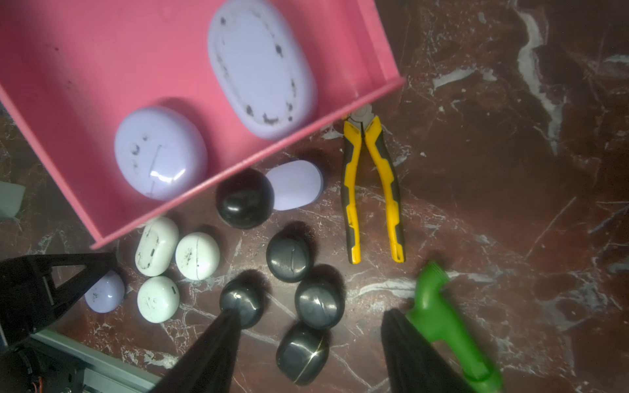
Measured along the approach axis, the fingertips are short of the pliers seen at (361, 127) by 144 millimetres.
With respect to the fingers, the pliers seen at (361, 127) is located on the right.
